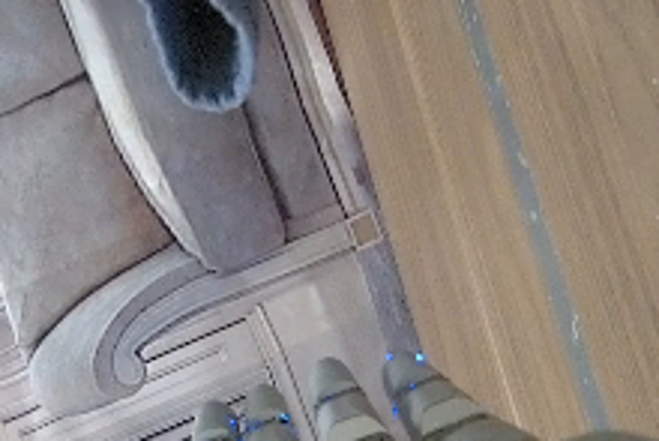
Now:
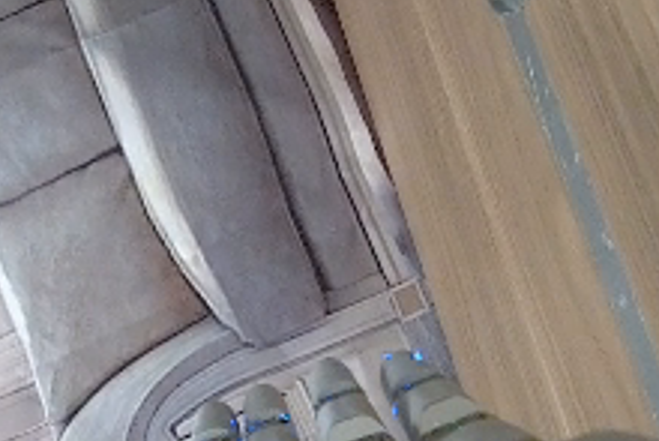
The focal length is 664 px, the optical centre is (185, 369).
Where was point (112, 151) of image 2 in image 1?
[79, 78]
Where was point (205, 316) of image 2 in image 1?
[169, 244]
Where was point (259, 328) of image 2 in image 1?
[221, 256]
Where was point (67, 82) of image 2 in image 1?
[34, 7]
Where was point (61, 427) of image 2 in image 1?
[30, 350]
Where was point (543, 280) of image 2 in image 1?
[474, 202]
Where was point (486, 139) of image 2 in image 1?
[429, 67]
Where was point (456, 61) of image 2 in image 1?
out of view
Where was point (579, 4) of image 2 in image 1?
out of view
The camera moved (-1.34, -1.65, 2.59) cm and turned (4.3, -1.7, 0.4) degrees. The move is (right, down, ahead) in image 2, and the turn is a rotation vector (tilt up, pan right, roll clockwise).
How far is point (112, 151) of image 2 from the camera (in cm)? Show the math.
In image 1: (79, 78)
Lens distortion: small, but non-square pixels can throw off triangulation
Estimated depth ~ 58.2 cm
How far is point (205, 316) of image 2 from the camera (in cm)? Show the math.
In image 1: (169, 244)
Lens distortion: small, but non-square pixels can throw off triangulation
Estimated depth ~ 56.8 cm
